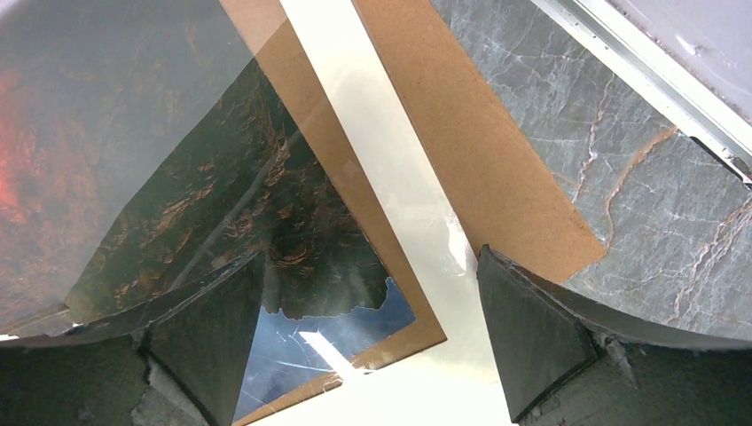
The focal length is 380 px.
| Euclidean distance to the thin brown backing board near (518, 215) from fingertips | 0.06 metres. |
